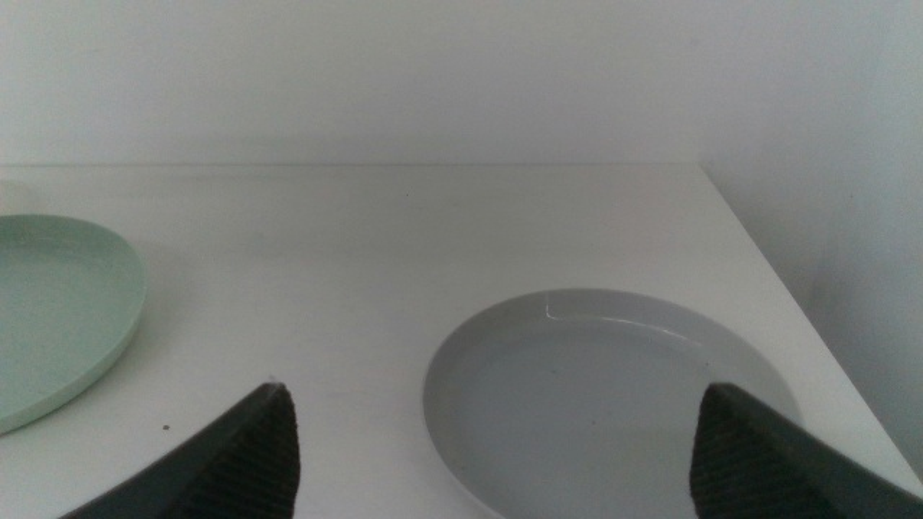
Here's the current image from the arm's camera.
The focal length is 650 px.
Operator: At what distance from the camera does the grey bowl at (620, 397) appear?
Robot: Around 35.1 cm.
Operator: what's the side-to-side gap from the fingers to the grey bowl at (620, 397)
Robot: Best guess: 8.0 cm to the right.
